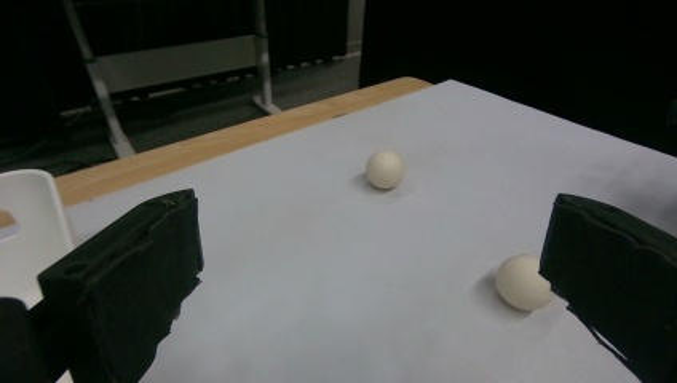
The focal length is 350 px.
Where in the image can you see the tray? Not visible? Then just say "n/a".
=> (27, 232)
